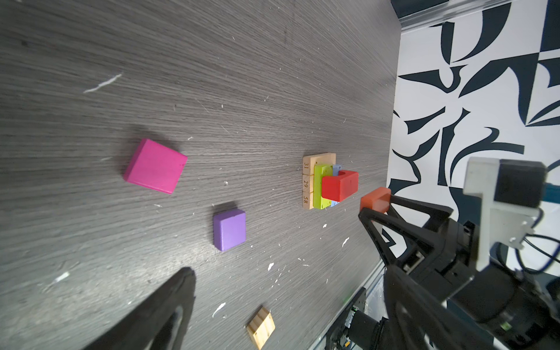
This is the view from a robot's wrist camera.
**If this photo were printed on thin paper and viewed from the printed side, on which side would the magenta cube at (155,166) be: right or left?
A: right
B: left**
B: left

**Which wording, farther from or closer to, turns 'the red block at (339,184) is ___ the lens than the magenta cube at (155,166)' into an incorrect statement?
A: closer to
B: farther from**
A: closer to

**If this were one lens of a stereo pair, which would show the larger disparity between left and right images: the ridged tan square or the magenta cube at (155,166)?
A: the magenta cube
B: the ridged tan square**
A: the magenta cube

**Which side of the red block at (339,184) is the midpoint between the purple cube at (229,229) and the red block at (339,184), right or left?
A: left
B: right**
A: left

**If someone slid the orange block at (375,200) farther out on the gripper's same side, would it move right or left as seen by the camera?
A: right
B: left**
A: right

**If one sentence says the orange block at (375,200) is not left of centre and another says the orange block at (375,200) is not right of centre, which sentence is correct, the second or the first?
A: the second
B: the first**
B: the first

